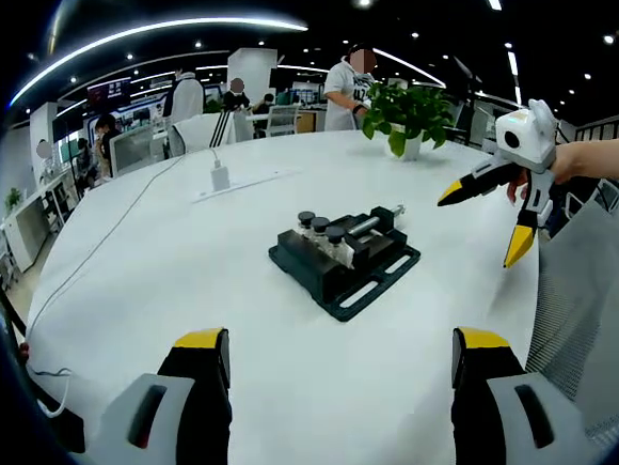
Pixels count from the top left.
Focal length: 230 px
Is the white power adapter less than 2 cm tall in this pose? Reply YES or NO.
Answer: NO
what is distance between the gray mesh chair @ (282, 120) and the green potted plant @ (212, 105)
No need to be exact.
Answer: 102 cm
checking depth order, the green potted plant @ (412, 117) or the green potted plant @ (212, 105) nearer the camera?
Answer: the green potted plant @ (412, 117)
